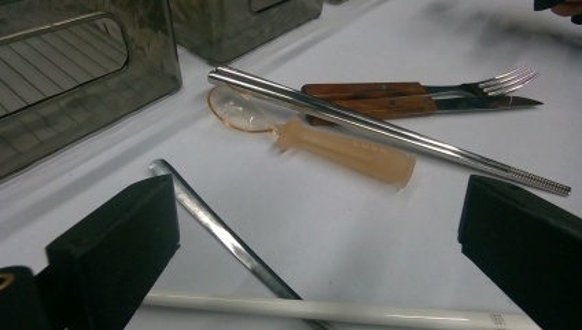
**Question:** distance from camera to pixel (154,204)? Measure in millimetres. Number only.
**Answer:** 74

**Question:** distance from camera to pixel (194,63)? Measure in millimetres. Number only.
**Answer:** 231

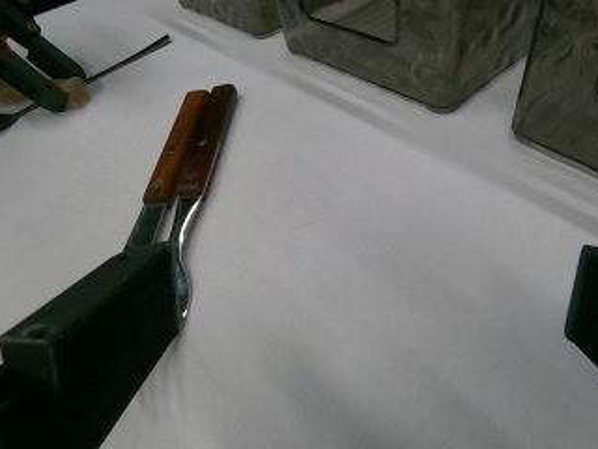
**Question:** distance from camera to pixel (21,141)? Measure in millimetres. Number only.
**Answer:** 297

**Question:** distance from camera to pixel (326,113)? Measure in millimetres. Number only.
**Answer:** 242

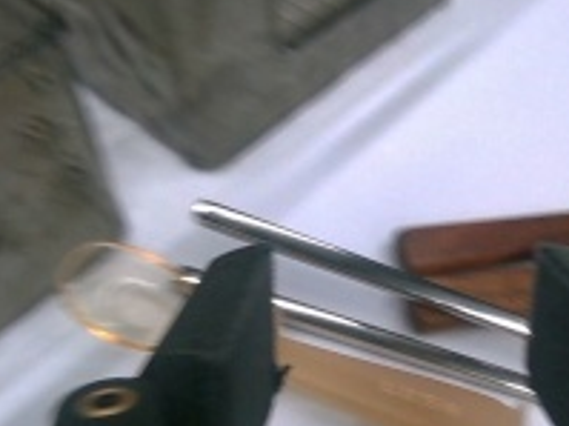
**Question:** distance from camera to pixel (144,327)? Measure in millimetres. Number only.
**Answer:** 186

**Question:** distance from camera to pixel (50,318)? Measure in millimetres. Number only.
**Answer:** 188

